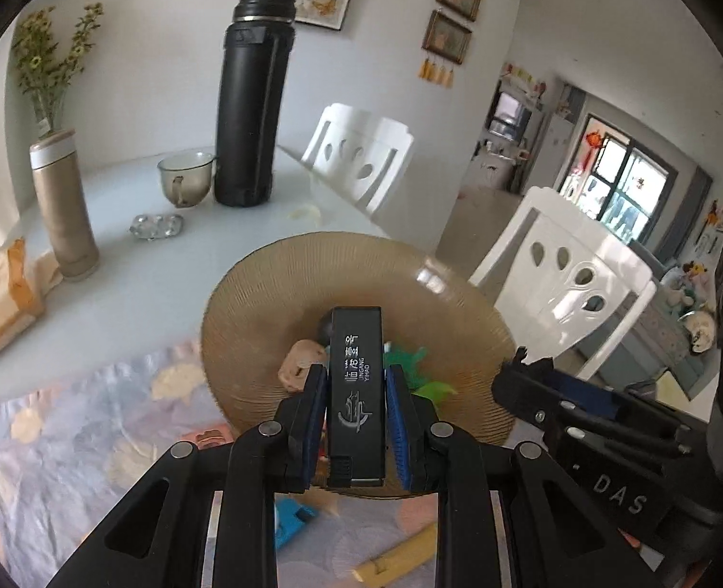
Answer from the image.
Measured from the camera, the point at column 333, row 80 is 0.794 meters away.
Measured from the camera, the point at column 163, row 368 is 0.221 meters away.
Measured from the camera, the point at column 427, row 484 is 0.065 meters away.
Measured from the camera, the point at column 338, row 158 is 0.737 meters away.
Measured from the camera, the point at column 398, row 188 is 1.320 meters away.
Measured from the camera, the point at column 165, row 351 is 0.234 meters away.
